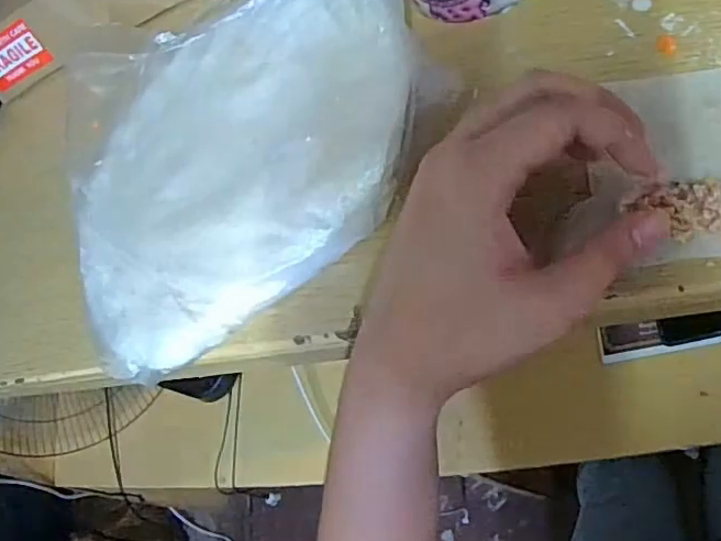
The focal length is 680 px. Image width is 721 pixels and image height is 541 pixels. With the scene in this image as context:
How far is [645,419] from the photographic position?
25.69 inches

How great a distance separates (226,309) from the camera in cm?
31.5

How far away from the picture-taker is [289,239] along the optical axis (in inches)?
11.98

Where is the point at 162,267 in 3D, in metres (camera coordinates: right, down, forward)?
(-0.102, -0.002, 0.331)

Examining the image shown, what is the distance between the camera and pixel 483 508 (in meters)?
1.193

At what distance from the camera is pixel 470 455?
73.6 cm

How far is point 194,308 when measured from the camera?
0.320m

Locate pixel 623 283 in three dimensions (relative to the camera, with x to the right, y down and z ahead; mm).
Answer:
(105, 5, 256)

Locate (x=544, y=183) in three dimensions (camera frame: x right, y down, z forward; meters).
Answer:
(0.078, -0.037, 0.279)

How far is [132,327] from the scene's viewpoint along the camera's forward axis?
0.332m

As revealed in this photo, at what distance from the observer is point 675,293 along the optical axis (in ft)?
0.809

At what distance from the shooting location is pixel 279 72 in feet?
1.162
